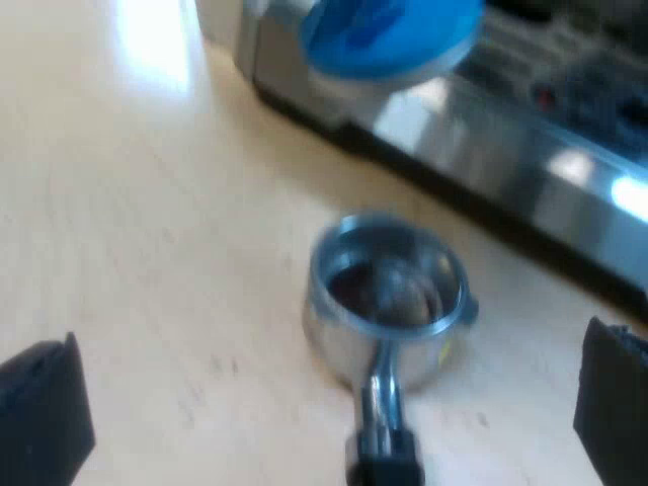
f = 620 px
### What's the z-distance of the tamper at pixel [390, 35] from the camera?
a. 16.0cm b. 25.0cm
a

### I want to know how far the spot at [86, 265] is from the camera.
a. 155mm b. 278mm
b

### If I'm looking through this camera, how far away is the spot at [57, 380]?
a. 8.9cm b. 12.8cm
a

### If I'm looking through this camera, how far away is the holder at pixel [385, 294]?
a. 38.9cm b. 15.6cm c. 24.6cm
c

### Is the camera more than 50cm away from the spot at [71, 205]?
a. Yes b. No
b

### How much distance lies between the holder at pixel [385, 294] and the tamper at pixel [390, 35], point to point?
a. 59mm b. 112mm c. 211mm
b

